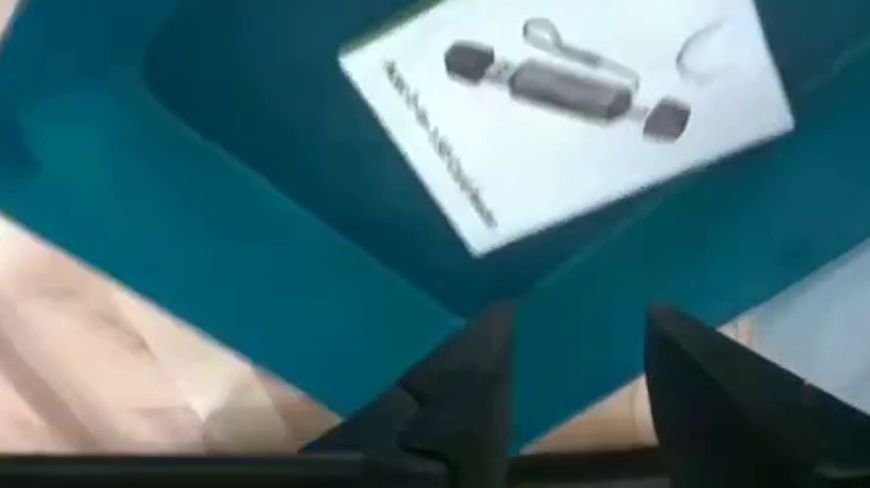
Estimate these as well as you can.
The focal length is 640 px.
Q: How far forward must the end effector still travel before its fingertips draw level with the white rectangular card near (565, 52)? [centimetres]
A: 9.5
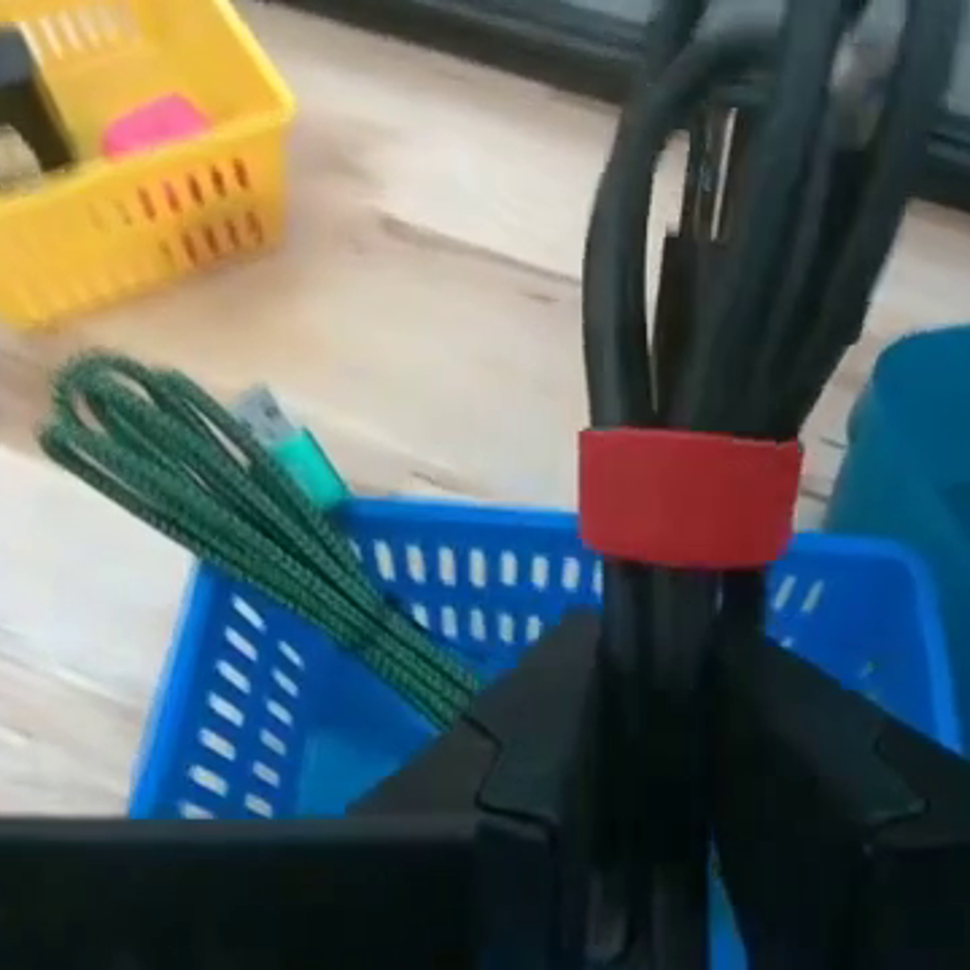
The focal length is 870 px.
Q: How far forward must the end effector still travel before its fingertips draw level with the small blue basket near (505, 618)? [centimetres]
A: 9.4
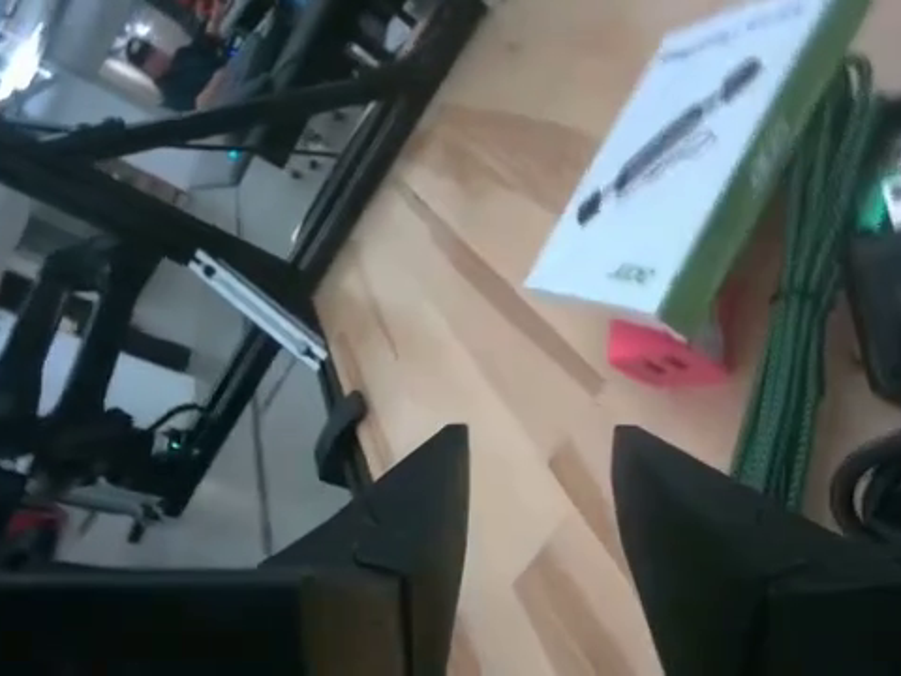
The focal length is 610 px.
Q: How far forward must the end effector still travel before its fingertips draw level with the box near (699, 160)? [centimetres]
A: 9.8
